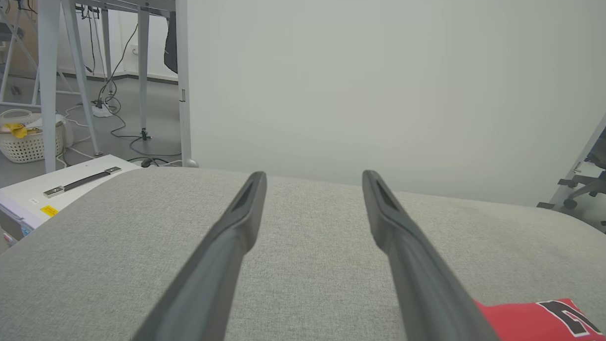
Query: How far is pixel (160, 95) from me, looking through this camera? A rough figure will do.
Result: In this image, the depth of pixel (160, 95) is roughly 209 centimetres.
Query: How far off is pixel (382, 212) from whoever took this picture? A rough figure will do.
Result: Pixel (382, 212) has a depth from the camera of 9 centimetres.
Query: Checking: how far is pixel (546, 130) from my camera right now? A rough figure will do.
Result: Measured from the camera, pixel (546, 130) is 62 centimetres away.
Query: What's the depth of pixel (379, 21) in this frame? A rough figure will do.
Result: Looking through the camera, pixel (379, 21) is about 52 centimetres away.
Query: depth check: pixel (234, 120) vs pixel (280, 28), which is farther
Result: Between pixel (234, 120) and pixel (280, 28), the object deeper in the scene is pixel (234, 120).
